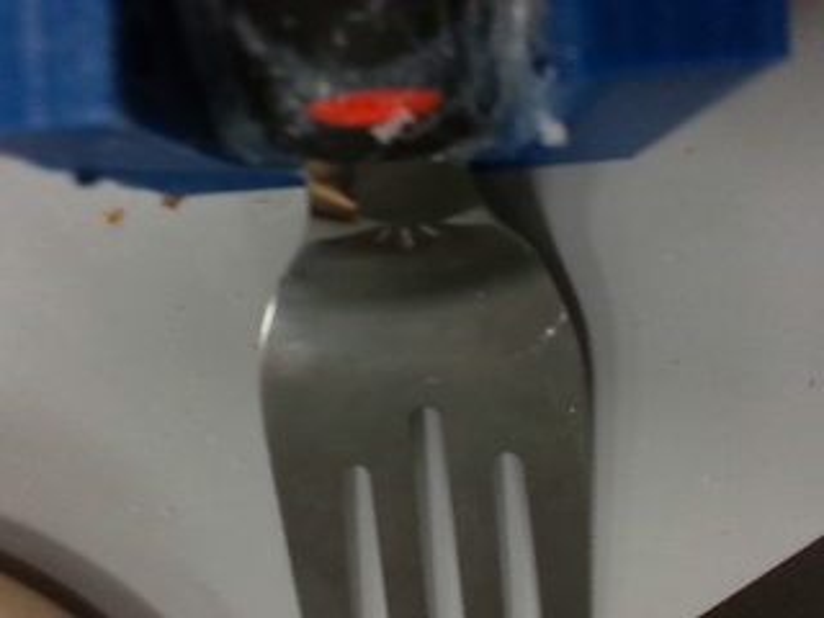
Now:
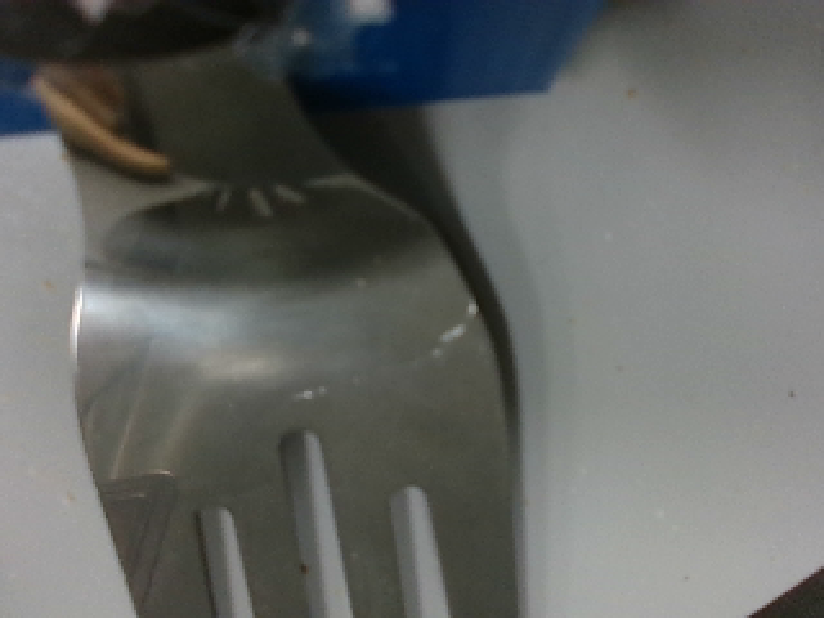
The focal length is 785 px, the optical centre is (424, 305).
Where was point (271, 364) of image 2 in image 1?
[409, 356]
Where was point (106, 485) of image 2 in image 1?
[276, 449]
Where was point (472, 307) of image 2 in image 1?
[564, 313]
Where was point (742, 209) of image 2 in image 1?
[774, 239]
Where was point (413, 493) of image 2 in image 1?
[510, 458]
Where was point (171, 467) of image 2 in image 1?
[326, 434]
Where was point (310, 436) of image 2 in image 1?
[432, 412]
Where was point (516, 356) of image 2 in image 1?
[593, 352]
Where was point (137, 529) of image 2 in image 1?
[297, 484]
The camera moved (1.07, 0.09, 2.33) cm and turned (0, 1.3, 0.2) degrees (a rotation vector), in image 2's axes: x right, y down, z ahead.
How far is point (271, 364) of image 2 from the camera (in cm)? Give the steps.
Match in image 1: (409, 356)
Lens distortion: small
With the camera's turn undone = (409, 356) rotated by (0, -1.3, -0.2) degrees = (391, 356)
Shift in x = 391 - 271 = 120 px
Pixels from centre = 391 - 424 = -33 px
Depth = (focal length · move right - pixels from centre · move ahead) / shift = (785 · 1.07 - (-33) · 2.33) / 120 = (839.95 - (-76.89)) / 120 = 916.84 / 120 = 7.6 cm
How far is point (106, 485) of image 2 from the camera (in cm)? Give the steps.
Match in image 1: (276, 449)
Lens distortion: small
With the camera's turn undone = (276, 449) rotated by (0, -1.3, -0.2) degrees = (258, 450)
Shift in x = 258 - 106 = 152 px
Pixels from centre = 258 - 424 = -166 px
Depth = (focal length · move right - pixels from centre · move ahead) / shift = (785 · 1.07 - (-166) · 2.33) / 152 = (839.95 - (-386.78)) / 152 = 1226.73 / 152 = 8.1 cm
